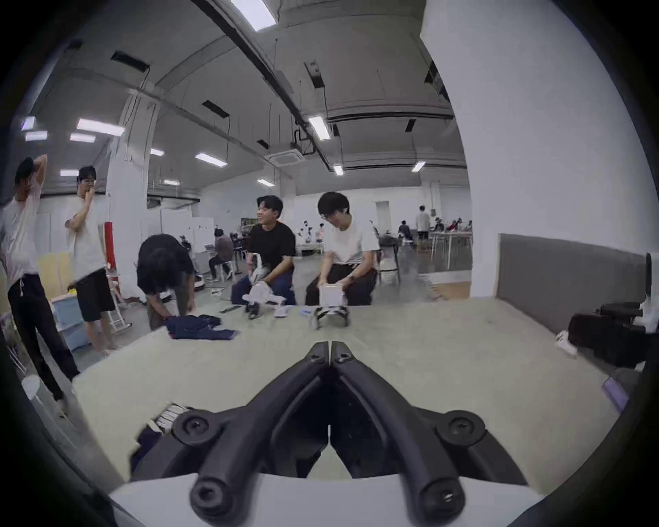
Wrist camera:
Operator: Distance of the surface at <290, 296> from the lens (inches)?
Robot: 59.2 inches.
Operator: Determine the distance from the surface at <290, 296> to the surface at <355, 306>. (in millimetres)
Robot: 632 millimetres.
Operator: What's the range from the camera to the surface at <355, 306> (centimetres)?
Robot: 106.7 centimetres.
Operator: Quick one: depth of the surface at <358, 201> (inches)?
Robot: 326.1 inches.
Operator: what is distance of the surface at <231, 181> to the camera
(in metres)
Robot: 8.611 metres.
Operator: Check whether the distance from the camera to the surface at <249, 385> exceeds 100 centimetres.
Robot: No.
